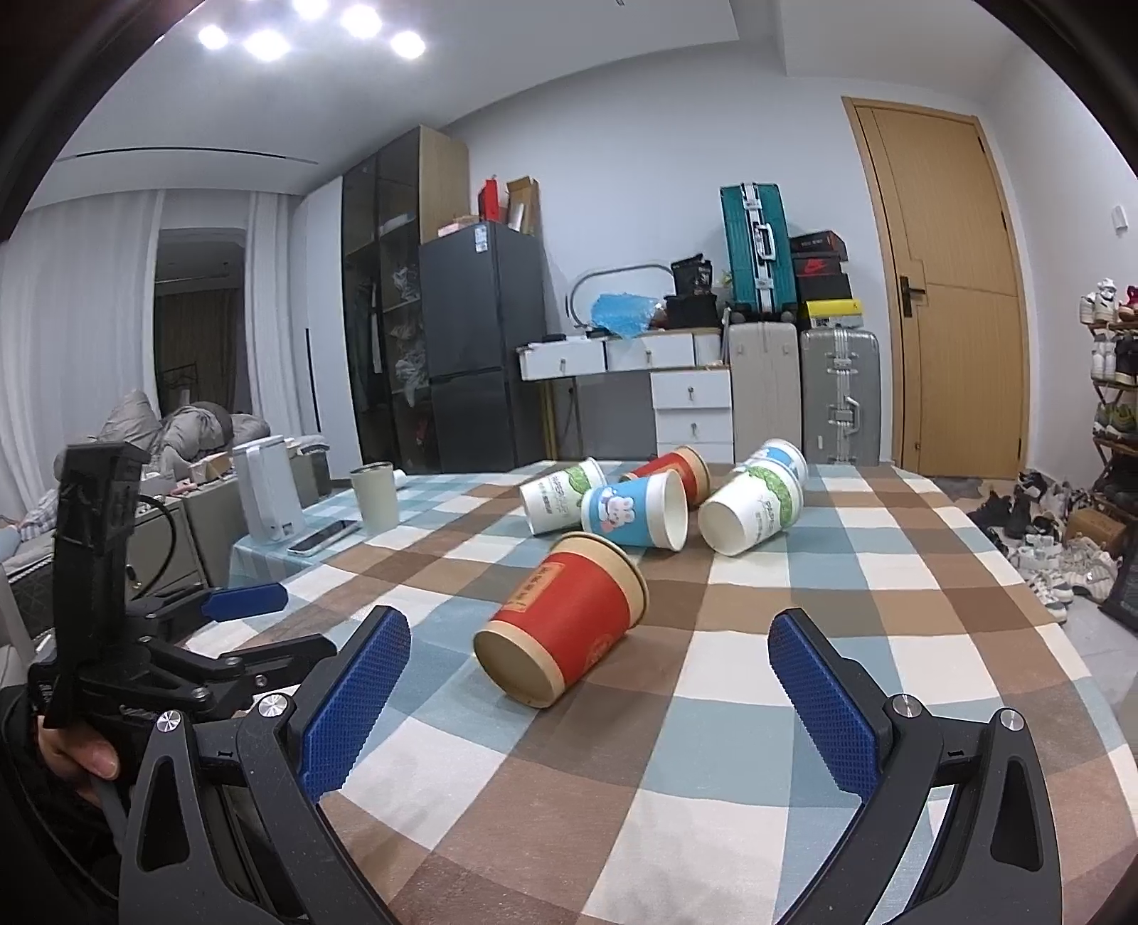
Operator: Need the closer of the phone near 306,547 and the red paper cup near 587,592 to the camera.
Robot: red paper cup
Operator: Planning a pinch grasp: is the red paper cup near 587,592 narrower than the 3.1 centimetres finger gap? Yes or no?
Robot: no
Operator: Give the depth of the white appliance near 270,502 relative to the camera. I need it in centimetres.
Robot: 77.9
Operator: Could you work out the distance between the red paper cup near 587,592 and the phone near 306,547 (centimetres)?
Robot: 79.2
